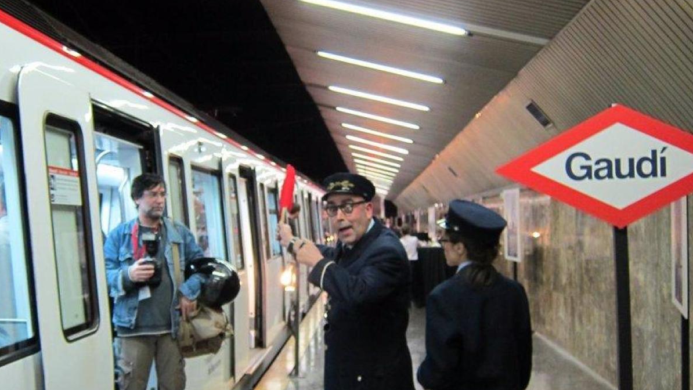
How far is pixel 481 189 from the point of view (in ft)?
59.2

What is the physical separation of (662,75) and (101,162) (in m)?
4.13

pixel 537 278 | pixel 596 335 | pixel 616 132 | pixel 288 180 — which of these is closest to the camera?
pixel 616 132

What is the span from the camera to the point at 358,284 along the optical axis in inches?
140

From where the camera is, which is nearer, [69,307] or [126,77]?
[69,307]

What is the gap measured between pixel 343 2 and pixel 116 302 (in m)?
4.08

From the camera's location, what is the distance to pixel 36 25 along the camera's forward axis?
12.9 ft

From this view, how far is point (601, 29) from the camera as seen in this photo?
6.79 m

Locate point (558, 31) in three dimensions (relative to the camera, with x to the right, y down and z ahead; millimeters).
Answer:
(1723, -1333, 7573)

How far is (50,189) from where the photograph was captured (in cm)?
343

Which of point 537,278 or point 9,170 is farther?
point 537,278

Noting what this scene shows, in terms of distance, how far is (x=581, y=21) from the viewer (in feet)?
23.0

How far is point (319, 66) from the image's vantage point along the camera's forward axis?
39.5 feet

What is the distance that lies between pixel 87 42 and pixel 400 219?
1579 inches

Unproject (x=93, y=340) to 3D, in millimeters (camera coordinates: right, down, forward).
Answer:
(-1067, 615, 3770)

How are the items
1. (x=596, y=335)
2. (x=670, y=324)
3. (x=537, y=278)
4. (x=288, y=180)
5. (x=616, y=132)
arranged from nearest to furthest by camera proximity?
(x=616, y=132), (x=288, y=180), (x=670, y=324), (x=596, y=335), (x=537, y=278)

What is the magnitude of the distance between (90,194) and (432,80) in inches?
294

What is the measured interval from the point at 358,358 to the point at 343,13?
5429 millimetres

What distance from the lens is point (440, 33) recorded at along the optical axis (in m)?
8.43

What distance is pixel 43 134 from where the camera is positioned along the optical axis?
342 centimetres

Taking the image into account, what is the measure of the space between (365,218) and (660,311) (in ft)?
14.7

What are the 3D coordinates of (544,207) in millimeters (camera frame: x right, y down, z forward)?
(2641, 171, 12360)

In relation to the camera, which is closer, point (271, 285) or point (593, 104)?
point (593, 104)
